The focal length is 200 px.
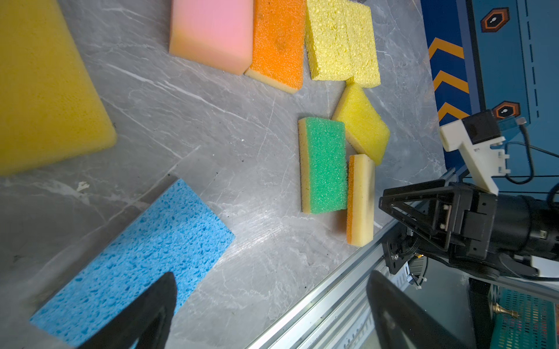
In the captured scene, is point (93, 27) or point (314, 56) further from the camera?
point (314, 56)

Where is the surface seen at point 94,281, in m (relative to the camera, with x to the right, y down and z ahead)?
(-0.125, 0.073, 0.138)

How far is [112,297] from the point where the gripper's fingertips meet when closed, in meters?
0.13

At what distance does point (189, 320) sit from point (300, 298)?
0.14 metres

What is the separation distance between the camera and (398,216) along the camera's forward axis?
0.26 m

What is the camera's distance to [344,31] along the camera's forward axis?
293 mm

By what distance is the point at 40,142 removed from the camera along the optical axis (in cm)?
11.9

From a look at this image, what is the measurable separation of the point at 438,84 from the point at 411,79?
0.19m

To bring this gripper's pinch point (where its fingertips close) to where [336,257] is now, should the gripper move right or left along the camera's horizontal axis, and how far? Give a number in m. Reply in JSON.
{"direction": "right", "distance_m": 0.097}

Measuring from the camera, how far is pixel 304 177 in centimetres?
24.9

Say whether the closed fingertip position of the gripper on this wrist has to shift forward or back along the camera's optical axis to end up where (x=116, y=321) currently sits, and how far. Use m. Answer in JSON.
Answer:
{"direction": "back", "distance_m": 0.028}

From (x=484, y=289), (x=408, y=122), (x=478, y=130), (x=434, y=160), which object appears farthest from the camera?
(x=484, y=289)

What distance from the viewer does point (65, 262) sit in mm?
141

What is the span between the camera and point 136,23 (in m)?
0.17

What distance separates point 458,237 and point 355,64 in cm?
25.6

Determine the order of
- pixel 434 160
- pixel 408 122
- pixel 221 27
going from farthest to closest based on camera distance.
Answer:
pixel 434 160 > pixel 408 122 > pixel 221 27

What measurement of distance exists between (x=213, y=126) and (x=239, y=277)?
15.1cm

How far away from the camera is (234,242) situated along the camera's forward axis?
0.682 feet

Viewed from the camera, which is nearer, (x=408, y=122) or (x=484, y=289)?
(x=408, y=122)

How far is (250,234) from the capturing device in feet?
0.72

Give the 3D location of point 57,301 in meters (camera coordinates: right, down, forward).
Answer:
(-0.141, 0.080, 0.128)

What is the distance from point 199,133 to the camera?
0.19 metres

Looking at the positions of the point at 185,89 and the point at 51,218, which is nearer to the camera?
the point at 51,218

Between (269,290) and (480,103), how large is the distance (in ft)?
2.17

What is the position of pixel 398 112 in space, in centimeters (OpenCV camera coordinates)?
(26.4, -11.3, 40.7)

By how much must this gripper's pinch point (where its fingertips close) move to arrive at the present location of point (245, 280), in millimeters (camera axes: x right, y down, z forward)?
(-28, 60, 119)

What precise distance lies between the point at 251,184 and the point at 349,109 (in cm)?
18.5
